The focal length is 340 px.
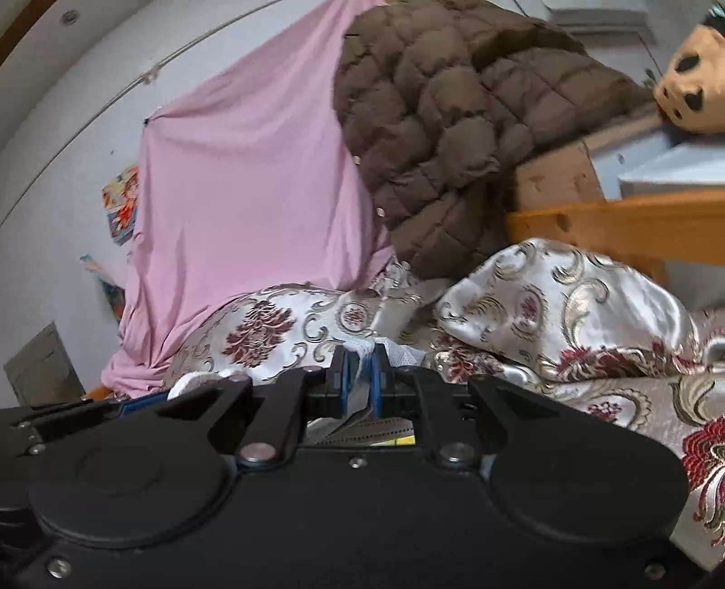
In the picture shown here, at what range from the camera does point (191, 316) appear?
0.890m

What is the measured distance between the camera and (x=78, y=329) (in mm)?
1356

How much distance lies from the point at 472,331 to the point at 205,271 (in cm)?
80.6

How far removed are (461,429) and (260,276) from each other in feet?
3.105

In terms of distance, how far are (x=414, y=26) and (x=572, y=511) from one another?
67.5 centimetres

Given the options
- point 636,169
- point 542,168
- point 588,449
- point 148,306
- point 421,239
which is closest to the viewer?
point 588,449

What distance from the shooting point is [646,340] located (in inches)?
8.38

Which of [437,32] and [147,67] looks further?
[147,67]

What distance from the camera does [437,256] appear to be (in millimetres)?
579

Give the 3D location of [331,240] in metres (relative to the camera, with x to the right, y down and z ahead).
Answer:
(-0.092, -0.126, 0.958)

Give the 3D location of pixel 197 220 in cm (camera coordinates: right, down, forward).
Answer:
(-53.2, -20.5, 96.5)

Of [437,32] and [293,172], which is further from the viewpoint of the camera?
[293,172]

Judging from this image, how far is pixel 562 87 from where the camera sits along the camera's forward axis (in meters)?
0.431

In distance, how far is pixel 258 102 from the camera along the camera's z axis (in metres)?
0.971

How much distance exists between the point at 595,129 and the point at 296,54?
3.254ft

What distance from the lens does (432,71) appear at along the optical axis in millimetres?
447

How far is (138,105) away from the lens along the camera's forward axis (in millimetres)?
1155

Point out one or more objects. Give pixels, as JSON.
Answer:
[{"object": "pale grey-white striped cloth", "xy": [394, 354]}]
